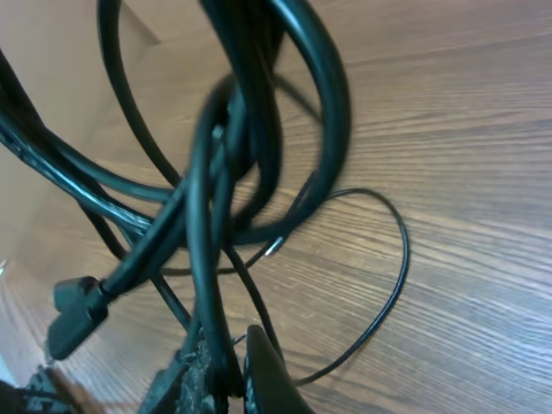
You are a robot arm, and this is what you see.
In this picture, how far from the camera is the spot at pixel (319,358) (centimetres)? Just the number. 35.4
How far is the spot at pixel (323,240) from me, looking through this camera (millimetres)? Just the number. 416
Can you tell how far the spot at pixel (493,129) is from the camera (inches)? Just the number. 15.0
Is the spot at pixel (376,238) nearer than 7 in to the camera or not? No.
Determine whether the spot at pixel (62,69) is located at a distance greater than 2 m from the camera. No.
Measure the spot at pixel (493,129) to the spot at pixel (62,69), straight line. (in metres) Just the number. 0.944
